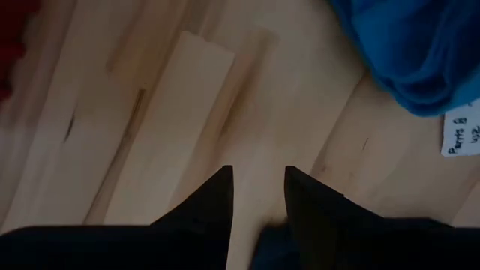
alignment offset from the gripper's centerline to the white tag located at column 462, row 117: 0.164 metres right and 0.006 metres up
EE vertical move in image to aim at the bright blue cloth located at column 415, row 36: Up
